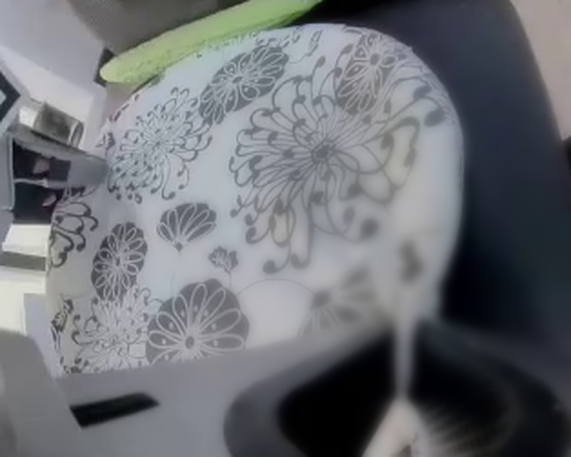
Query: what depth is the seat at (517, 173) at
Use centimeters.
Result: 10.4
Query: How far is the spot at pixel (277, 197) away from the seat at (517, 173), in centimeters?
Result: 14.0
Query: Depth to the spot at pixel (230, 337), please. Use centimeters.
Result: 18.5
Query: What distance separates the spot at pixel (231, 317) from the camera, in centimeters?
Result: 18.4
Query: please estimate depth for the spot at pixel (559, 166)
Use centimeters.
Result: 9.0
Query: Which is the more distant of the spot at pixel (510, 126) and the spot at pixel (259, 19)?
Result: spot at pixel (259, 19)
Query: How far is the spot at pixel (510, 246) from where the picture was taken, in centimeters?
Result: 10.2
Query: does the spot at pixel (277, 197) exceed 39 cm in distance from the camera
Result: No.
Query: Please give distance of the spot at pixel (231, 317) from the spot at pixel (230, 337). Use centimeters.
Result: 1.3
